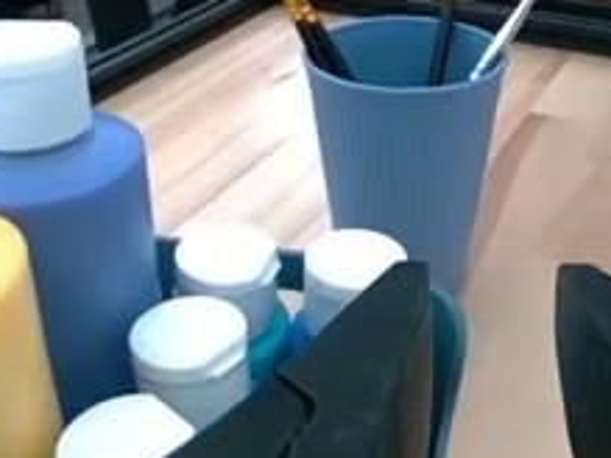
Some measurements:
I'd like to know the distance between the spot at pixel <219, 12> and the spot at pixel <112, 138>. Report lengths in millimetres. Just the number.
484
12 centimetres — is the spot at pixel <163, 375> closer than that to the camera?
no
